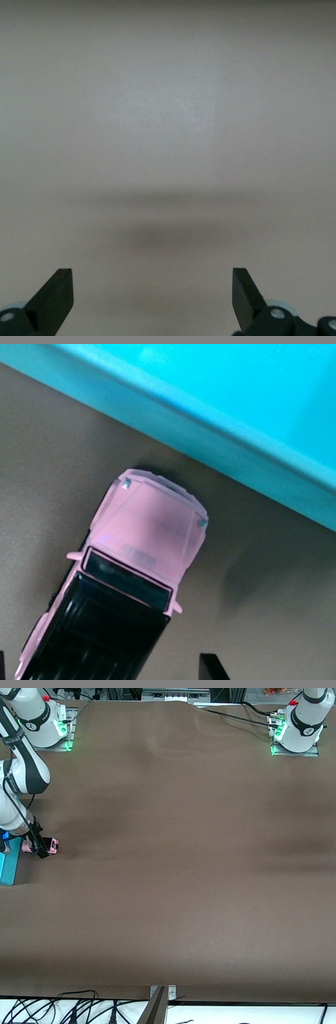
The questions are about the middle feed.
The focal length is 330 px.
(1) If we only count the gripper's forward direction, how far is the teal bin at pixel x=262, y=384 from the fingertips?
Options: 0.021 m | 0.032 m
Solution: 0.021 m
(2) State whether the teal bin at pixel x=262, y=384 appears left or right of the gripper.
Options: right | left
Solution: right
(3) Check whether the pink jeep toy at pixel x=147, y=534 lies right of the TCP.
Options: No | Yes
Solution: Yes
